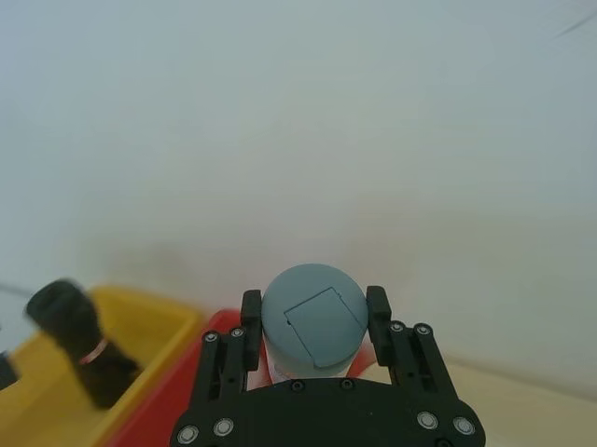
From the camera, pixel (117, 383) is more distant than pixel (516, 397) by 80mm.
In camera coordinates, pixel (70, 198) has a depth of 450mm.
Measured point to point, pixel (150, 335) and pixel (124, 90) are 306mm apart.
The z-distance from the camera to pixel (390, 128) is 252mm.
